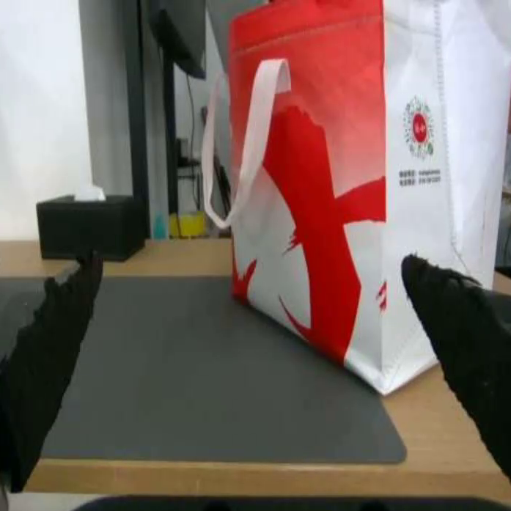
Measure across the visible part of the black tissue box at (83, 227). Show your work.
Actual size ≈ 22.8 cm
Opposite edges: (38, 227), (144, 228)
Size in the image = √((144 − 38)² + (228 − 227)²) = 106 px
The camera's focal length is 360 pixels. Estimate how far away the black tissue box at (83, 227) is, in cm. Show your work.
Distance = focal length × actual size ÷ size in the image = 360 × 22.8 ÷ 106 = 77.4 cm
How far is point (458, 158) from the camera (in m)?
0.361
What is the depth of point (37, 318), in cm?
8.5
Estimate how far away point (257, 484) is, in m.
0.297
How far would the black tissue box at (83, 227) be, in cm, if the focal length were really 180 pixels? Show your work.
Distance = focal length × actual size ÷ size in the image = 180 × 22.8 ÷ 106 = 38.7 cm
